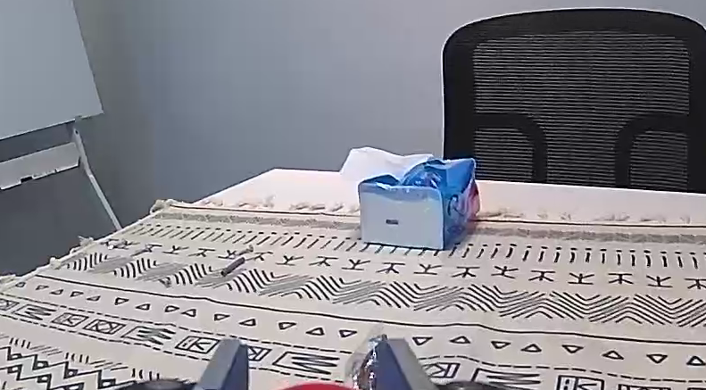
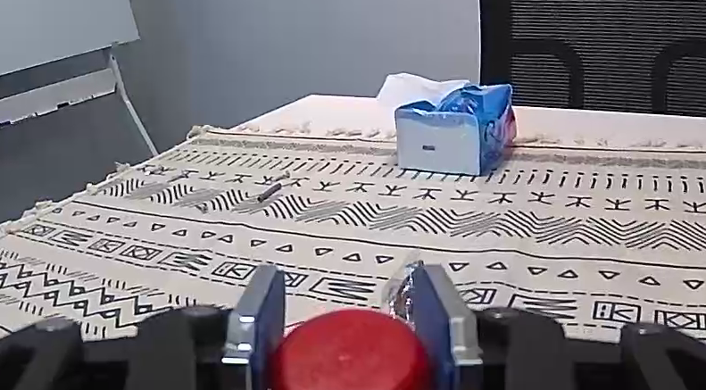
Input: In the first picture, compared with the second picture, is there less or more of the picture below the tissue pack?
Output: less
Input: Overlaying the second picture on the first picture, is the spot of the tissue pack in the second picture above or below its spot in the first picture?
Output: above
